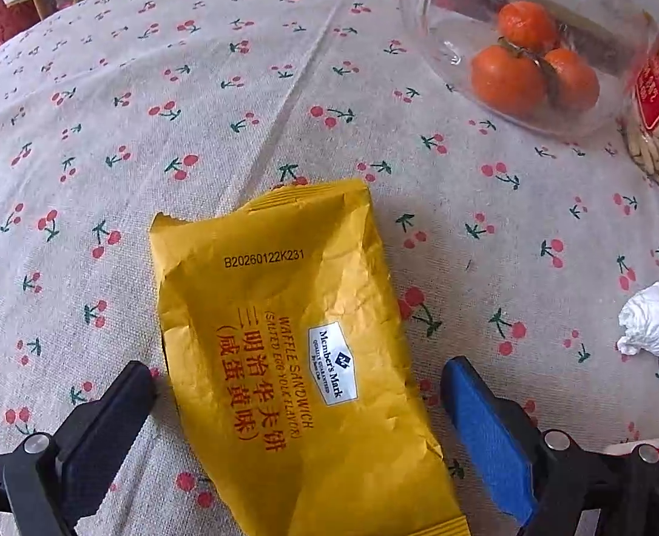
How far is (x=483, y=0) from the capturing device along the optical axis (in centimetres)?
12.4

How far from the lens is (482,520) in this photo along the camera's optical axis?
0.095m

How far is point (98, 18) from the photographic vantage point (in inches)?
8.05

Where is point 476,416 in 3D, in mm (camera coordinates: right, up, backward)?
(40, -39, -89)

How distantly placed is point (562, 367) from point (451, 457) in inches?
2.13

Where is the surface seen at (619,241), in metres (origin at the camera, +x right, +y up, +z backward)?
(0.139, 0.012, -0.138)

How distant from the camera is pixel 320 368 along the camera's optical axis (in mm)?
103

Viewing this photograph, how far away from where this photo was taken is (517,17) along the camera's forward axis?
123 mm

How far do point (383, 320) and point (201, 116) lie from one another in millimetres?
121

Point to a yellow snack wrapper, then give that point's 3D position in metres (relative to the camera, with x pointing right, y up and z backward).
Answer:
(306, 377), at (-0.006, -0.031, -0.102)

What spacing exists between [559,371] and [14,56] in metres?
0.432

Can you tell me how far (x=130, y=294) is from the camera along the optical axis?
0.387 feet

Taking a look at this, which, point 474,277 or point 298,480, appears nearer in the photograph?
point 298,480

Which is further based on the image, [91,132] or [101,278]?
[91,132]

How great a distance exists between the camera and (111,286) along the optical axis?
4.68 inches

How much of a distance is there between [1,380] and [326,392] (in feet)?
0.423

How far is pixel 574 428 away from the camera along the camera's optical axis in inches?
4.20
